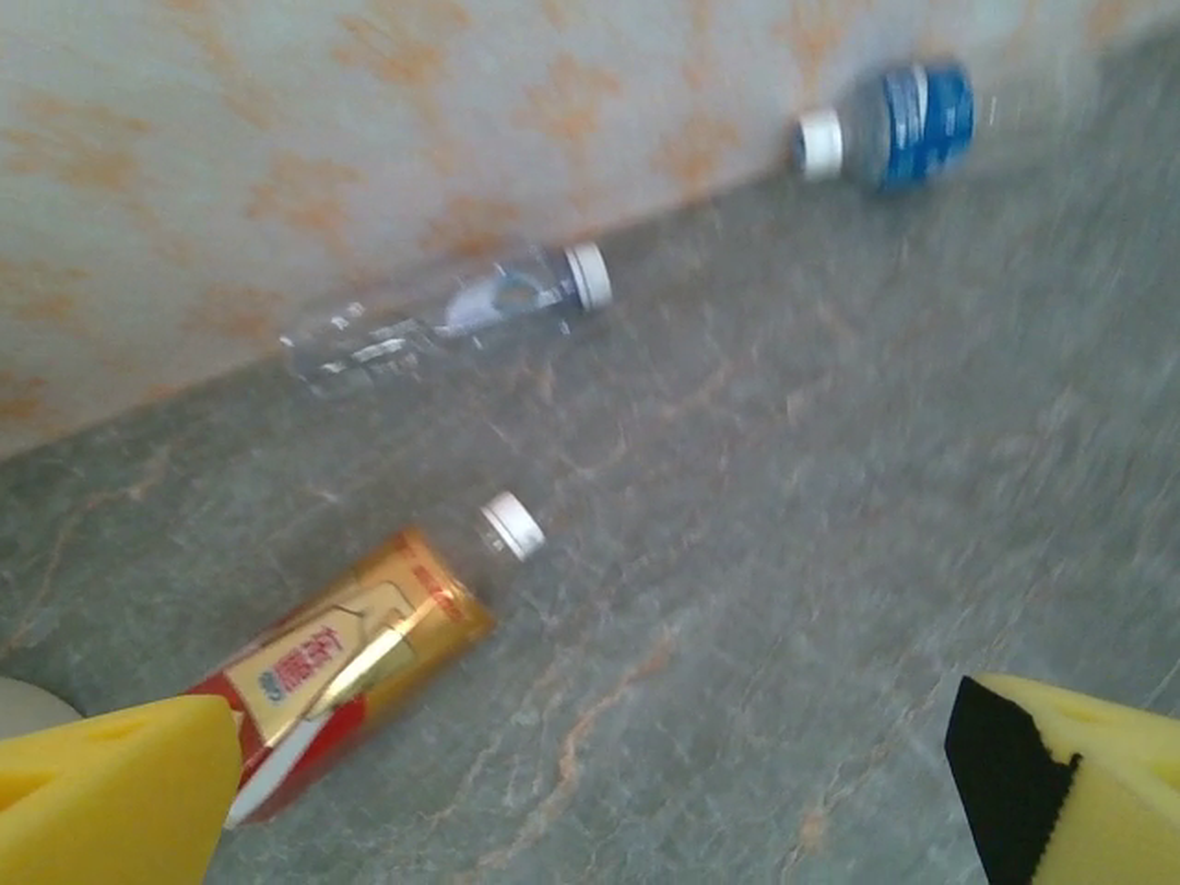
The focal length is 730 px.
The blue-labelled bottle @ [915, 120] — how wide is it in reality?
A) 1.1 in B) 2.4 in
B)
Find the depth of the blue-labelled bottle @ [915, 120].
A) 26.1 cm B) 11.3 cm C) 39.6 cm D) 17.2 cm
C)
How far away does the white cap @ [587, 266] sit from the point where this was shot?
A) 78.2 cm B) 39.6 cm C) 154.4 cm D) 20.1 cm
B)
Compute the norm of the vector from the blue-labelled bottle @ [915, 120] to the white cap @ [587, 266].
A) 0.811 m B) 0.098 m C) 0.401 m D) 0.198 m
D)
